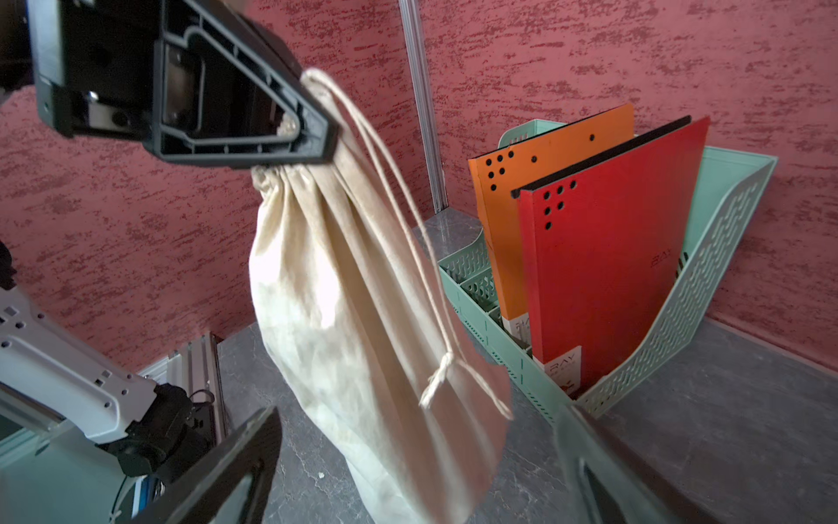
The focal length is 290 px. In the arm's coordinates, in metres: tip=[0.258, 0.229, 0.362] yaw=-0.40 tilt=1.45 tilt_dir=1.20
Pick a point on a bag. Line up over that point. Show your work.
Bag: pixel (353, 310)
Spot straight below the gripper: below the image
Offset right in the image: about -0.025 m
Offset up in the image: about 0.043 m
Image right, in the arm's axes = (cos(yaw), sin(yaw)) = (cos(-0.40), sin(-0.40)) = (0.921, -0.389)
Image up, in the arm's axes = (-sin(yaw), cos(yaw)) = (0.389, 0.921)
Move = offset right * image right + offset up * image up = -0.025 * (0.921, -0.389) + 0.043 * (0.389, 0.921) = (-0.006, 0.049) m
Target = tip + move = (0.258, 0.229) + (-0.006, 0.049) = (0.252, 0.278) m
Length of the move = sqrt((-0.006)^2 + 0.049^2) = 0.049 m
Already lined up (within 0.02 m)? 0.049 >= 0.02, so no
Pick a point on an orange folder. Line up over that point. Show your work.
Orange folder: pixel (513, 166)
Spot straight below the gripper: below the image
Offset right in the image: about 0.115 m
Offset up in the image: about 0.314 m
Image right, in the arm's axes = (cos(yaw), sin(yaw)) = (cos(-0.40), sin(-0.40)) = (0.921, -0.389)
Image up, in the arm's axes = (-sin(yaw), cos(yaw)) = (0.389, 0.921)
Move = offset right * image right + offset up * image up = 0.115 * (0.921, -0.389) + 0.314 * (0.389, 0.921) = (0.228, 0.244) m
Target = tip + move = (0.258, 0.229) + (0.228, 0.244) = (0.486, 0.473) m
Length of the move = sqrt(0.228^2 + 0.244^2) = 0.334 m
Already lined up (within 0.02 m)? 0.334 >= 0.02, so no
